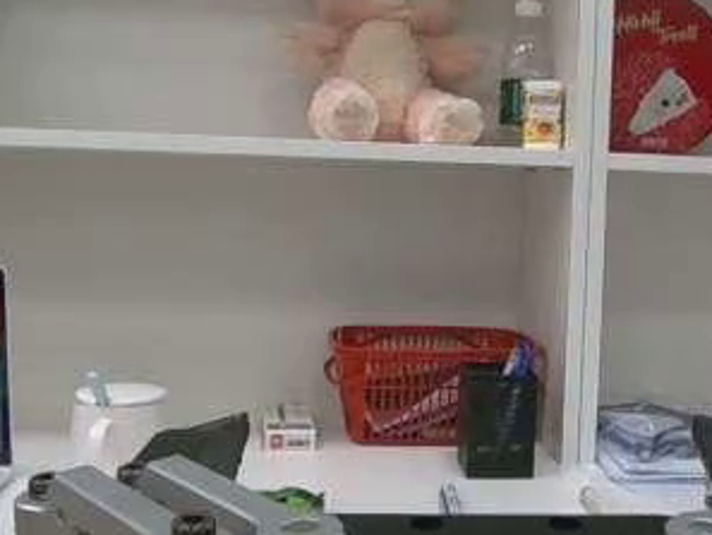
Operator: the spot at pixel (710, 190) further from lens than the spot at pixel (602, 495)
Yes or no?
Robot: yes
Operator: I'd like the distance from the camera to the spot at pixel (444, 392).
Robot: 109.1 centimeters
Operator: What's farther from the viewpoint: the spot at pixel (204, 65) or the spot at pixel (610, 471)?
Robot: the spot at pixel (204, 65)
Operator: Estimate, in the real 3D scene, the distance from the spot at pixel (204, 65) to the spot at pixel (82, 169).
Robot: 20.2 centimeters
